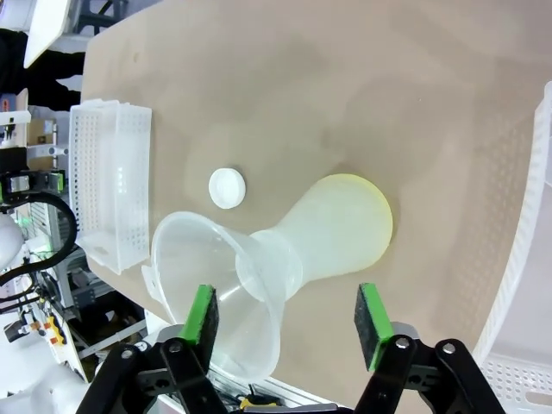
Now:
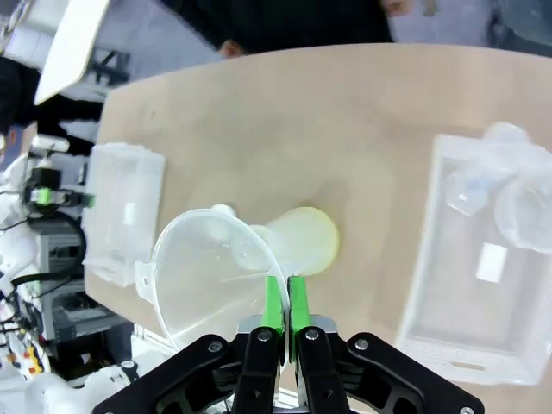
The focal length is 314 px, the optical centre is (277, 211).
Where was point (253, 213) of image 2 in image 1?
[266, 179]
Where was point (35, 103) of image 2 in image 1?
[25, 66]
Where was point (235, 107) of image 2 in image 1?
[233, 37]
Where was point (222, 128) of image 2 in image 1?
[218, 66]
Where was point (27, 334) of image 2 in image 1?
[46, 302]
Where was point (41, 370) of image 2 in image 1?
[63, 340]
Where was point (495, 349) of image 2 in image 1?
out of view
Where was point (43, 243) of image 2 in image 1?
[50, 210]
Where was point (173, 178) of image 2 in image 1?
[164, 135]
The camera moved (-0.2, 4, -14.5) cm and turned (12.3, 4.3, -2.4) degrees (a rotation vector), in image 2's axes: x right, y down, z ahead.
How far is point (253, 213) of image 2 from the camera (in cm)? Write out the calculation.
In image 1: (266, 179)
Lens distortion: small
With the camera's turn undone = (266, 179) rotated by (-12.3, -4.3, 2.4) degrees = (242, 246)
Shift in y = 246 − 213 = 33 px
Pixels from centre = 246 − 211 = 35 px
Depth = (focal length × move down − pixels from centre × move ahead) ÷ shift = (314 × 4 − 35 × (-14.5)) ÷ 33 = (1256 − (-507.5)) ÷ 33 = 1763.5 ÷ 33 = 53.4 cm
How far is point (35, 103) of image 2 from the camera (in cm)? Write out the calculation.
In image 1: (25, 66)
Lens distortion: too large to triangulate
Depth by eye ≈ 115.6 cm
